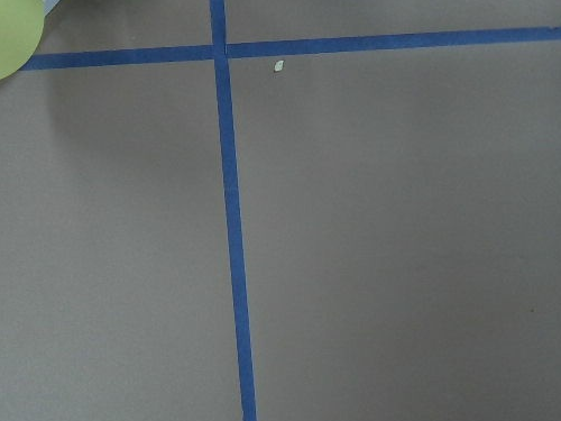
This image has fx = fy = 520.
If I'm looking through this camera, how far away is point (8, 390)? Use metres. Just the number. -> 0.352
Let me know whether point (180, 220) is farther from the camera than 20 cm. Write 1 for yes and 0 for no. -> 1
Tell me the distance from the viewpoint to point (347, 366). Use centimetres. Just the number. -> 37.5
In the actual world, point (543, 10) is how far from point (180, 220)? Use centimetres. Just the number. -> 29.6
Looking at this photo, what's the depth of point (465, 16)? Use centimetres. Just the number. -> 37.2
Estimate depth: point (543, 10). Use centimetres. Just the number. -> 37.7
